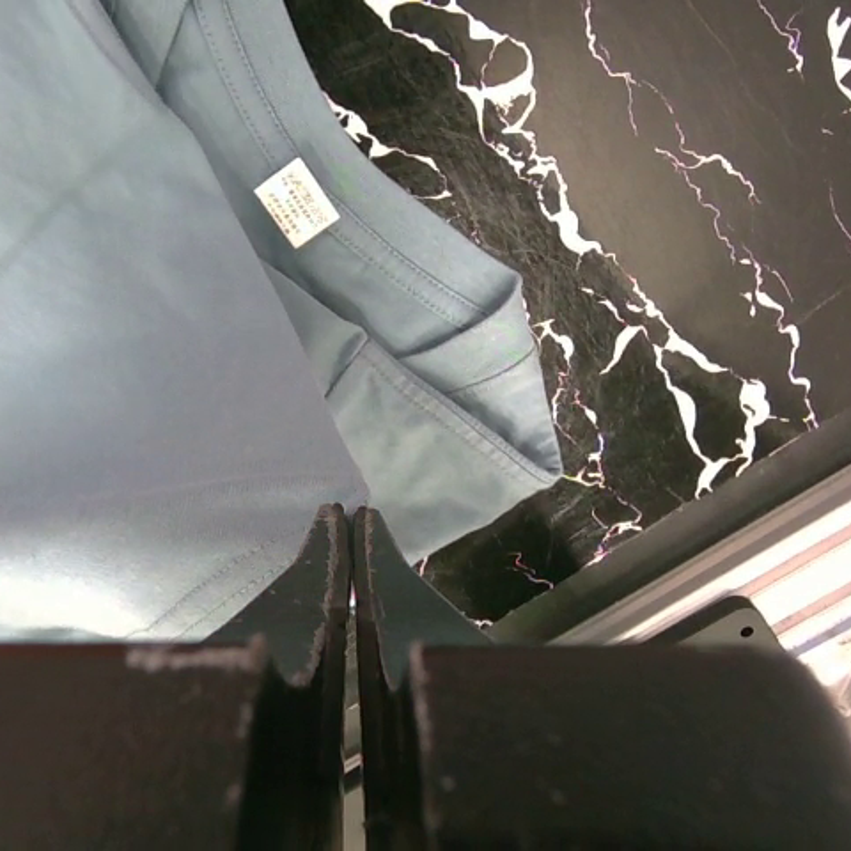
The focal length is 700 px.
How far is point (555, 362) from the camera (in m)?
0.28
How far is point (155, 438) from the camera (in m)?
0.26
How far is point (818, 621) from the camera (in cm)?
32.9
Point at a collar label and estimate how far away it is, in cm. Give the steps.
Location: (295, 199)
Edge pixels: (275, 172), (318, 233)
Size in pixels = sqrt((318 - 275)^2 + (233 - 172)^2) = 75 px
True size: about 2.5 cm
Depth = focal length * true size / size in pixels = 700 * 2.5 / 75 = 23.3 cm
